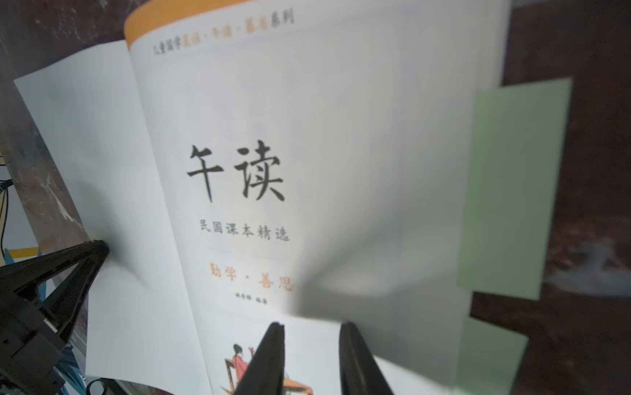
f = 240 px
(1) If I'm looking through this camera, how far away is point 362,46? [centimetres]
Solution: 7
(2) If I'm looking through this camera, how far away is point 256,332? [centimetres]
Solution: 13
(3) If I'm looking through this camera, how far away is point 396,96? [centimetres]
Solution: 7
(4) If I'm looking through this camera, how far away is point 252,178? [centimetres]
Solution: 10
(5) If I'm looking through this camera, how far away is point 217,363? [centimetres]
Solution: 16
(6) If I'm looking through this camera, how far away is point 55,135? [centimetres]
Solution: 22
